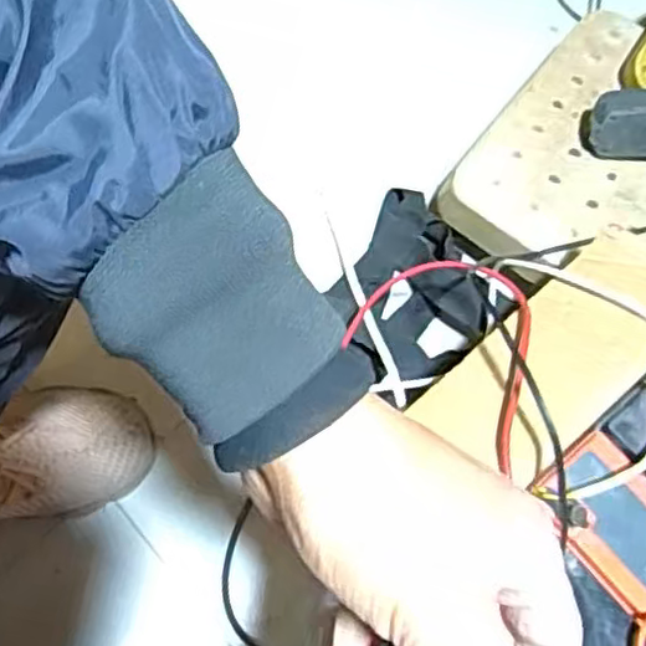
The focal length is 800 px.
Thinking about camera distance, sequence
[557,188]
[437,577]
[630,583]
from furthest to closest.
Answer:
[557,188] → [630,583] → [437,577]

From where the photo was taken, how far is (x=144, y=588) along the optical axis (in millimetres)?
672

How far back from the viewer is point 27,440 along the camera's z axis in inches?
25.06

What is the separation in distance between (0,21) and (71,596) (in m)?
0.57

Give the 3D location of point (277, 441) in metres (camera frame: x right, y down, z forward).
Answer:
(-0.015, 0.036, 0.241)

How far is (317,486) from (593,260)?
481mm

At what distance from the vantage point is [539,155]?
80.0 cm

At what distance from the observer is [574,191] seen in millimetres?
791

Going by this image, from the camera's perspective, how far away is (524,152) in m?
0.80

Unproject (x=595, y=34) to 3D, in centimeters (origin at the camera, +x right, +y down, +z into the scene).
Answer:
(27.8, -30.3, 87.0)

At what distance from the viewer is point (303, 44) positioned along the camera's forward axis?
1023 millimetres

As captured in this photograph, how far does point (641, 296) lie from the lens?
64.3cm

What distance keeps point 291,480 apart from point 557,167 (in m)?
0.63

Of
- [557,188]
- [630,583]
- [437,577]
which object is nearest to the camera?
[437,577]

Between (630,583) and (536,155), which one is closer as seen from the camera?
(630,583)

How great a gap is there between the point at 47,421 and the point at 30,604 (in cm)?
15.9

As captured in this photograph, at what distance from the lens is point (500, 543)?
0.26m

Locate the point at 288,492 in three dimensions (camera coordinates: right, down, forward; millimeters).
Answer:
(-12, 52, 247)

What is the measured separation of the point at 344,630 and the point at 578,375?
35.8 centimetres

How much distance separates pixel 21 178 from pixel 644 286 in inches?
21.19

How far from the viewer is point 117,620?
0.66 meters

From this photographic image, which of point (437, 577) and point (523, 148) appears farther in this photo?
point (523, 148)
